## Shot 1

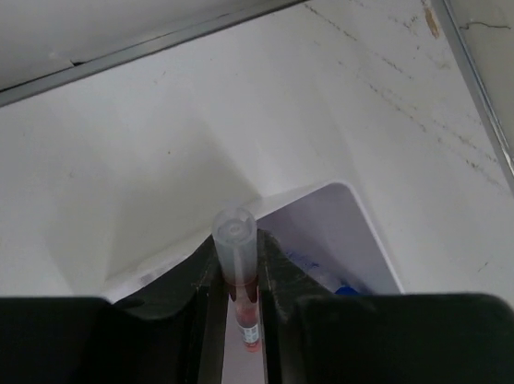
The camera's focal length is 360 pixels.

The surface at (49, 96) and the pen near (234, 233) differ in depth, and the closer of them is the pen near (234, 233).
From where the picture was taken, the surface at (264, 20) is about 12.1 in away.
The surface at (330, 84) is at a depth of 12.5 in.
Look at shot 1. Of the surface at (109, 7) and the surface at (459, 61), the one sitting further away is the surface at (459, 61).
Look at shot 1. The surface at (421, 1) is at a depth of 13.8 in.
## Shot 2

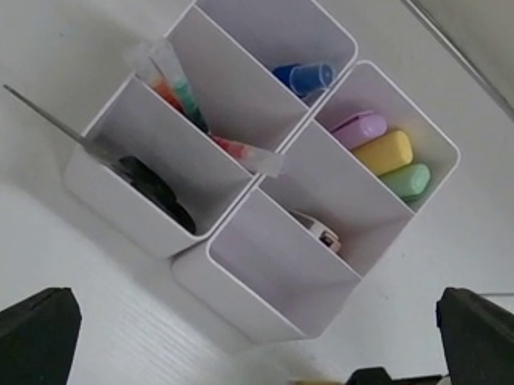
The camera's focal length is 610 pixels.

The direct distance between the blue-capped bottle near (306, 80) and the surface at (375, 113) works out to 2.1 in.
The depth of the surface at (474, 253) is 22.2 in.
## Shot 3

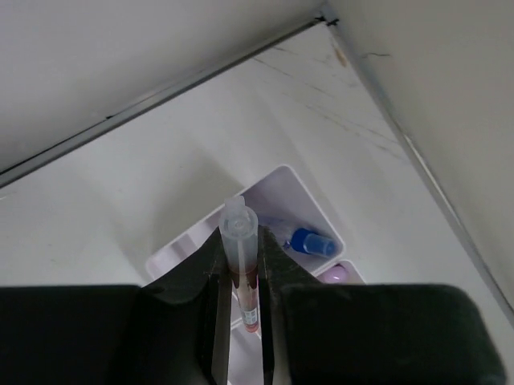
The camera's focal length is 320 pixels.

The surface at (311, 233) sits 11.4 in from the camera.
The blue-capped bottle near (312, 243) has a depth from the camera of 11.2 in.
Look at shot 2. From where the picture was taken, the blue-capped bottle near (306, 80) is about 15.5 in away.
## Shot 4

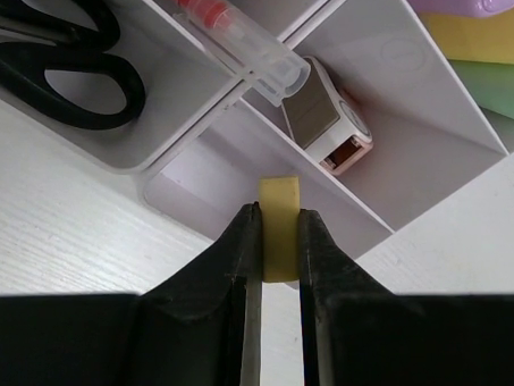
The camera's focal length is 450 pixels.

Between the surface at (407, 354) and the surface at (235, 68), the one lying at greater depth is the surface at (235, 68).
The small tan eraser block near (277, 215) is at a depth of 5.6 in.
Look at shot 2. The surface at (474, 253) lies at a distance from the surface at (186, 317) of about 11.6 in.
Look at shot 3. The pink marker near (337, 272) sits 11.1 in from the camera.
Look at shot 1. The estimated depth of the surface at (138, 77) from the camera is 10.9 in.
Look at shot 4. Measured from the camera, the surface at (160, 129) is 6.1 in away.
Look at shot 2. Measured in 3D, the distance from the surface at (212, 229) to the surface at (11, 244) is 5.1 in.
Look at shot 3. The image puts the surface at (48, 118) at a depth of 12.7 in.
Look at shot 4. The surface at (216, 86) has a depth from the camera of 5.4 in.
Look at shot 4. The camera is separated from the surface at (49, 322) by 1.4 in.
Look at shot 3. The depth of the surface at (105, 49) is 11.2 in.
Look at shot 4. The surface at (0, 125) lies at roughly 7.7 in from the camera.
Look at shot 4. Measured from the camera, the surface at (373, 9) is 5.3 in away.
